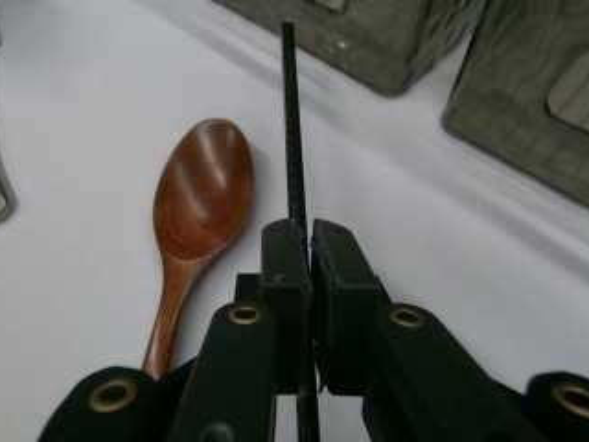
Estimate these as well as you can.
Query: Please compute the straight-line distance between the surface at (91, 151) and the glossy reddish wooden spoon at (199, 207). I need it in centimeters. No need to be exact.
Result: 8 centimeters
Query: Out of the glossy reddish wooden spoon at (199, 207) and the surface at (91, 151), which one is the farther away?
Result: the surface at (91, 151)
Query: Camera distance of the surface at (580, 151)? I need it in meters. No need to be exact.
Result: 0.16 meters
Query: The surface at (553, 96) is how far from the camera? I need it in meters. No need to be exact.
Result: 0.15 meters
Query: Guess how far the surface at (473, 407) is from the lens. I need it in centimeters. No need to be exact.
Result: 5 centimeters
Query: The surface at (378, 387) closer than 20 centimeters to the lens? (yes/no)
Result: yes
